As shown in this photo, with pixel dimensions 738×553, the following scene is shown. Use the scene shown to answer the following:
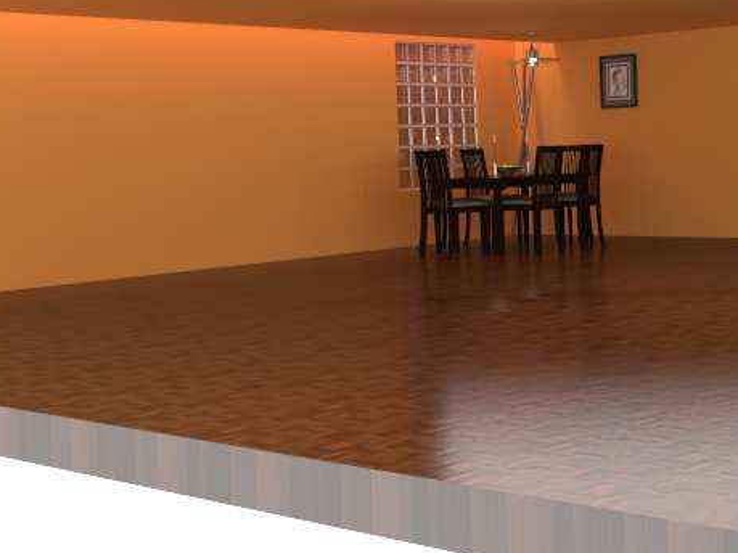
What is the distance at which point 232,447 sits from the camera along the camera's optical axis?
13.0 feet

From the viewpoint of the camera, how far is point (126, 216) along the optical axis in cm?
970

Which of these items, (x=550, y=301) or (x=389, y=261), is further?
(x=389, y=261)

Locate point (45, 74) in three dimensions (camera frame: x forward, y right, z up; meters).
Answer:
(9.17, -2.10, 1.31)

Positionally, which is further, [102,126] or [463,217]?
[463,217]

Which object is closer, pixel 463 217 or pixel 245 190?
pixel 245 190

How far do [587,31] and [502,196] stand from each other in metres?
1.85

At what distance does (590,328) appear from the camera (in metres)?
6.22

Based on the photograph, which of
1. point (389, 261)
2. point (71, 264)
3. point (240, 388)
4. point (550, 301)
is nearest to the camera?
point (240, 388)

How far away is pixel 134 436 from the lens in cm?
426

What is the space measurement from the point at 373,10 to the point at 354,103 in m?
2.26

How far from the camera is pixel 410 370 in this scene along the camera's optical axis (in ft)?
17.1

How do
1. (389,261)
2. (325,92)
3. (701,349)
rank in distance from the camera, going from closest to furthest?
1. (701,349)
2. (389,261)
3. (325,92)

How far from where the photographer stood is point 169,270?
394 inches

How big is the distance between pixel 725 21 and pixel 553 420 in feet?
24.8

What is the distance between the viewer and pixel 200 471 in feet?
13.3

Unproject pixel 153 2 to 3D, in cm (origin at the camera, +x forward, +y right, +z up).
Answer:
(820, -125, 159)

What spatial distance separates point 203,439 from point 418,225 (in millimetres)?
8046

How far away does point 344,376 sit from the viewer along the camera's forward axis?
16.8ft

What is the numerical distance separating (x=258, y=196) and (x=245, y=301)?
2843mm

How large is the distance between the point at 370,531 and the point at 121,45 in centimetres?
659

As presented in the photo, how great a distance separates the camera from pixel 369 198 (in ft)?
37.9

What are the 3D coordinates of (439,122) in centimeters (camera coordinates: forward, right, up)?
(1219, 61, 132)
